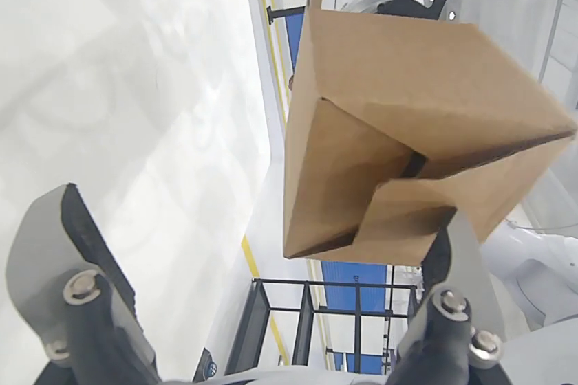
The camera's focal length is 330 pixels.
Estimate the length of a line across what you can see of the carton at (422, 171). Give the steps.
Real span ~ 10.6 cm
Opposite edges: (405, 264), (450, 23)
Apparent span = sqrt((450 - 405)**2 + (264 - 23)**2) = 245 px
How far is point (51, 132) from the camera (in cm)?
19.4
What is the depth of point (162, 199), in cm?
31.3
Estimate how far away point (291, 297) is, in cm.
280.5
